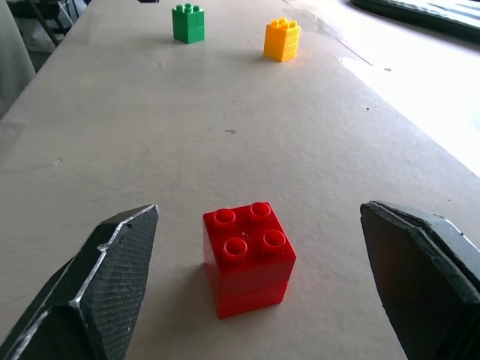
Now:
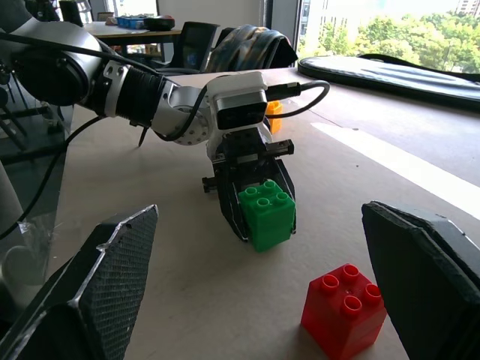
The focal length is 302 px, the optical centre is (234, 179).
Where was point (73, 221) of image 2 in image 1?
[22, 118]
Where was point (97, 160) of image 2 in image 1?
[77, 64]
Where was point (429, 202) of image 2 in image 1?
[439, 161]
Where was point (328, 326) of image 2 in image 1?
[213, 270]
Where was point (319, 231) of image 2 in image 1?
[281, 170]
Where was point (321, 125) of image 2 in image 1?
[346, 60]
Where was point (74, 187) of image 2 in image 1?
[42, 86]
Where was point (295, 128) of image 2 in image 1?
[312, 59]
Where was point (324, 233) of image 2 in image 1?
[285, 173]
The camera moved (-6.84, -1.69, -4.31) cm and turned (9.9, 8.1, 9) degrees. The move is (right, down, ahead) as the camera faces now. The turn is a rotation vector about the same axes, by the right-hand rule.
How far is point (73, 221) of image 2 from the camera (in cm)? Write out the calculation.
Match in image 1: (22, 118)
Lens distortion: small
With the camera's turn undone = (22, 118) rotated by (-9.9, -8.1, -9) degrees = (-50, 208)
Parallax in x = -50 - 73 = -123 px
Pixels from centre = -50 - 234 = -284 px
Depth = (focal length × move right - pixels from centre × move ahead) / parallax = (302 × (-6.84) - (-284) × (-4.31)) / (-123) = (-2065.68 - 1224.04) / (-123) = -3289.72 / (-123) = 26.7 cm
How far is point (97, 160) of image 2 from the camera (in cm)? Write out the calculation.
Match in image 1: (77, 64)
Lens distortion: small
With the camera's turn undone = (77, 64) rotated by (-9.9, -8.1, -9) degrees = (14, 143)
Parallax in x = 14 - 97 = -83 px
Pixels from centre = 14 - 234 = -220 px
Depth = (focal length × move right - pixels from centre × move ahead) / parallax = (302 × (-6.84) - (-220) × (-4.31)) / (-83) = (-2065.68 - 948.2) / (-83) = -3013.88 / (-83) = 36.3 cm
